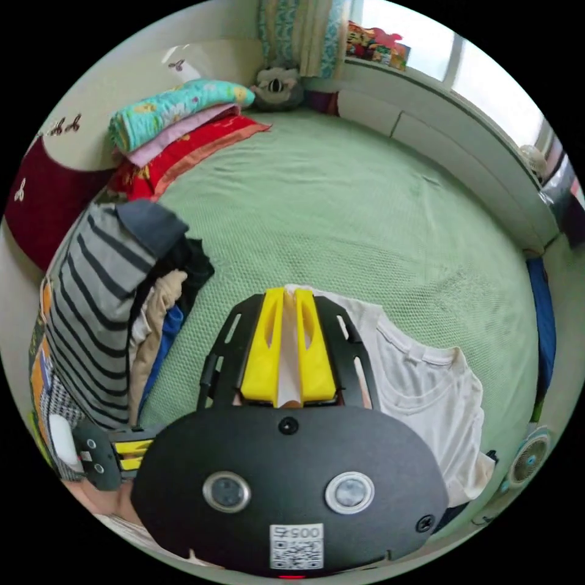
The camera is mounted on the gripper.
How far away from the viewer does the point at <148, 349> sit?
The depth is 17.6 cm.
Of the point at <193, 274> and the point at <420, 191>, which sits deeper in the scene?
The point at <420, 191> is more distant.
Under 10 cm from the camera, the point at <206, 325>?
Nope.
